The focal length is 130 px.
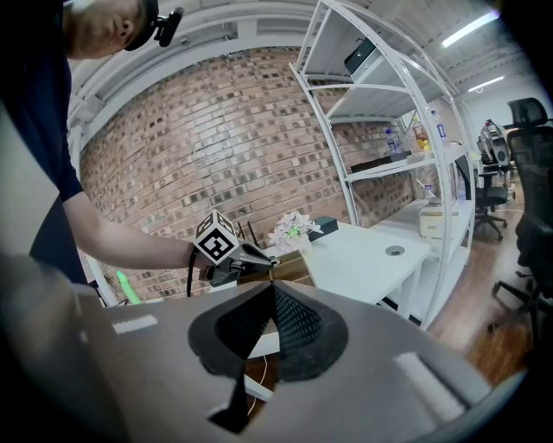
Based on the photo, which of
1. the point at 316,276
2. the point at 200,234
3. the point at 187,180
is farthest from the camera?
the point at 187,180

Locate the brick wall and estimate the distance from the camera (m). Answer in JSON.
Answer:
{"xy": [216, 147], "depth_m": 0.691}

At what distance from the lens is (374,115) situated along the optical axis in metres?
0.722

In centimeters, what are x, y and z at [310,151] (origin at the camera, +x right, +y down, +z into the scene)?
(22.0, -42.4, 76.2)

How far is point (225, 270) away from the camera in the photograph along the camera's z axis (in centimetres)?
25.6

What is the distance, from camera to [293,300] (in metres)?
0.077

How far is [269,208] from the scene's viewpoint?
2.538 ft

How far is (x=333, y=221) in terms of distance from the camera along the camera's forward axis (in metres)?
0.674

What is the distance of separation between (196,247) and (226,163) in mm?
621

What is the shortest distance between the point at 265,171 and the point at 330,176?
420 mm

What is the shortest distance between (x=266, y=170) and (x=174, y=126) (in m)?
0.701

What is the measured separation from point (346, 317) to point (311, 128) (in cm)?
96.4

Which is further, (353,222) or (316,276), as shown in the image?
(353,222)

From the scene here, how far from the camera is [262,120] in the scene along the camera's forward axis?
2.306 feet

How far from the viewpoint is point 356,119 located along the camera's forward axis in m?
0.728

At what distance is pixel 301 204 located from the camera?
796mm

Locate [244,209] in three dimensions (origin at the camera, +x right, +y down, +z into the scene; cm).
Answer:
(-18.7, -5.3, 75.7)
